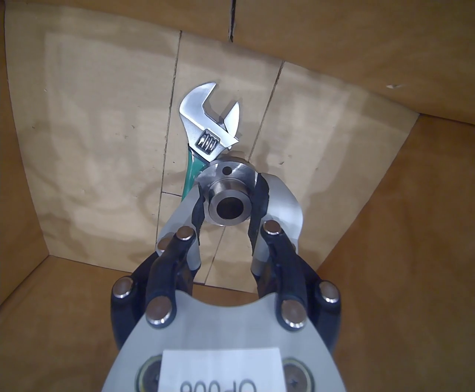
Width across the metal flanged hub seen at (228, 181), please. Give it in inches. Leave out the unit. 1.3
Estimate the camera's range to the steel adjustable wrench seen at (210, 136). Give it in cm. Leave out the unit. 12.0
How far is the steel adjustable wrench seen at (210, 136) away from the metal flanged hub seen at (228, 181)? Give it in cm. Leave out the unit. 3.3
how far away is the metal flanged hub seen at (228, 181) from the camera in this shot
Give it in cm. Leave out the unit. 11.7
